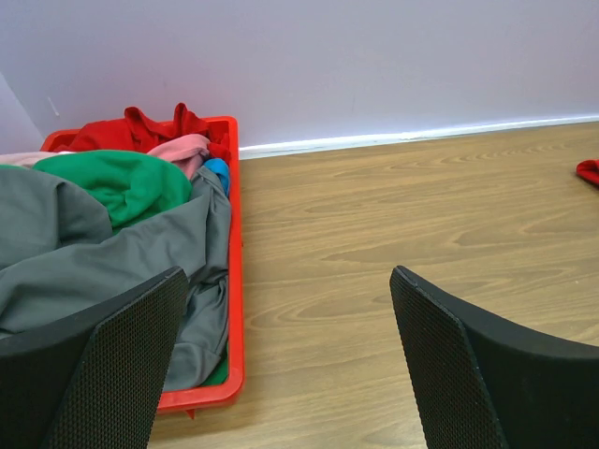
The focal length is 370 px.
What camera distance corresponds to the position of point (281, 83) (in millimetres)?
584

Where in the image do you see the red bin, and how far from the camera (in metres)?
(234, 281), 0.383 metres

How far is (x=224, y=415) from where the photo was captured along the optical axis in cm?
37.2

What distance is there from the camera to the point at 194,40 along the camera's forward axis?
1.684 feet

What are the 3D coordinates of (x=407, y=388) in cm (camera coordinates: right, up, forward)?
(11.2, -17.0, 38.7)

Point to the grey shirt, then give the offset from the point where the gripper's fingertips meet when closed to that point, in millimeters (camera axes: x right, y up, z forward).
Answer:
[112, 253], offset (-170, -4, 190)

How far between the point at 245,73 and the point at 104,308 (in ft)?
1.748

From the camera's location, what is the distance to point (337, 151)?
0.653 m

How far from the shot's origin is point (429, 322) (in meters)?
0.105

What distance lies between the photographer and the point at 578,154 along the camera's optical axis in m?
0.641

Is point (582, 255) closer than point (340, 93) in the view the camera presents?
Yes

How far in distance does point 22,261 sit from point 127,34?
35.2 cm

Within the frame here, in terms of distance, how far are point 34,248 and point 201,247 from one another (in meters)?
0.147

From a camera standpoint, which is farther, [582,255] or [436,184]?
[436,184]

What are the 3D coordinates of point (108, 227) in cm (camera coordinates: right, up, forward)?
(-18.8, 0.1, 35.3)

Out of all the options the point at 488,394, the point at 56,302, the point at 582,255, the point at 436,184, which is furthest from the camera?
the point at 436,184

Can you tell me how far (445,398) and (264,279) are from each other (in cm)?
39.5

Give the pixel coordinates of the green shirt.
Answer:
(122, 182)

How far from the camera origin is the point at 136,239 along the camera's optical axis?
360 mm

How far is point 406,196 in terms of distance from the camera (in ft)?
1.888
